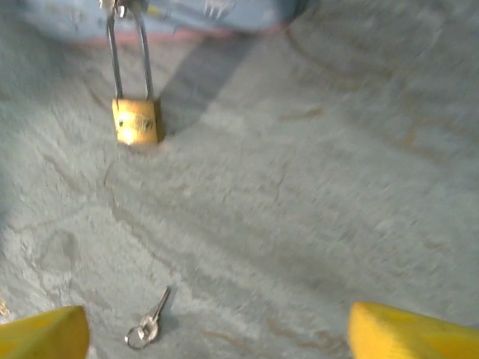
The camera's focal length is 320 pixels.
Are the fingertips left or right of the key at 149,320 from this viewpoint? right
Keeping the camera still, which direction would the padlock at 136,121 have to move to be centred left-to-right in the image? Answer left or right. right
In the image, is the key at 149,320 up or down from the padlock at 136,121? down
